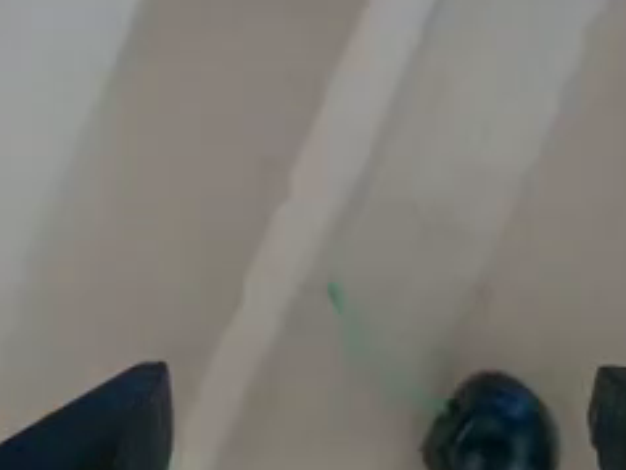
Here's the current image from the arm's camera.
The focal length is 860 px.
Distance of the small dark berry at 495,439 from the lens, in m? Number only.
0.165

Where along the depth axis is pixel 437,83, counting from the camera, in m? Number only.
0.185

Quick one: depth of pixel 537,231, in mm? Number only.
181

